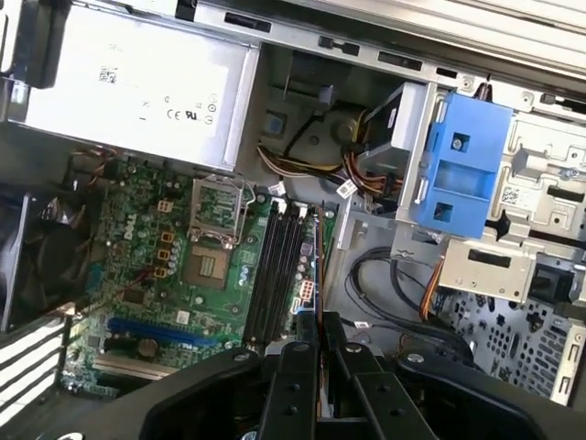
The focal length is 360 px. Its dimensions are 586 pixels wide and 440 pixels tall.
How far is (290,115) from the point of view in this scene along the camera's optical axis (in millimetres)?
370

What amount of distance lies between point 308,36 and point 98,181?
0.760ft

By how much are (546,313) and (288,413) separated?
26.0 centimetres

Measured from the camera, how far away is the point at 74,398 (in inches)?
14.43

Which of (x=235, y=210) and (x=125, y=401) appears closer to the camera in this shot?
(x=125, y=401)

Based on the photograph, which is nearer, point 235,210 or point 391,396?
point 391,396

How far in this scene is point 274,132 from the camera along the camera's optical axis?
0.369m

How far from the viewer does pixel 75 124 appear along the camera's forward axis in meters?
0.217

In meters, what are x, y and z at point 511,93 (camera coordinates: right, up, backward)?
(0.132, 0.080, -0.218)

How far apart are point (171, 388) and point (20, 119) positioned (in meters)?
0.208

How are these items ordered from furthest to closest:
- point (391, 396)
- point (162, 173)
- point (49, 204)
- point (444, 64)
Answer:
point (162, 173)
point (49, 204)
point (444, 64)
point (391, 396)

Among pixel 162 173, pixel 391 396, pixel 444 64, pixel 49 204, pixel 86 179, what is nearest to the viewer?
pixel 391 396

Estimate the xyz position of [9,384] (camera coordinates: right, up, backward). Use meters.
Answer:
(-0.236, -0.133, -0.297)

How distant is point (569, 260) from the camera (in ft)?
0.770

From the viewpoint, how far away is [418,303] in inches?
15.74

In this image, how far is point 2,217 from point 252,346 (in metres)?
0.239

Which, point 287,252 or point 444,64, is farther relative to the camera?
point 287,252

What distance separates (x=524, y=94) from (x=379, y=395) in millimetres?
214

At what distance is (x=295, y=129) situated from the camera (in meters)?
0.371

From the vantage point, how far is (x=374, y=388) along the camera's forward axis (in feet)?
0.298

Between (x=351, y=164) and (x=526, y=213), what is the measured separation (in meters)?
0.146

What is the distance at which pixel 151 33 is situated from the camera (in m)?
0.215

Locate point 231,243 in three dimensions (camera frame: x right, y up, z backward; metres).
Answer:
(-0.063, -0.019, -0.364)
